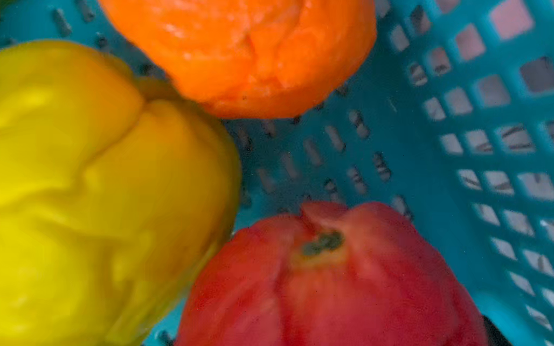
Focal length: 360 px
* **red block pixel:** not in view
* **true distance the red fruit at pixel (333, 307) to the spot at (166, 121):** 4.7 centimetres
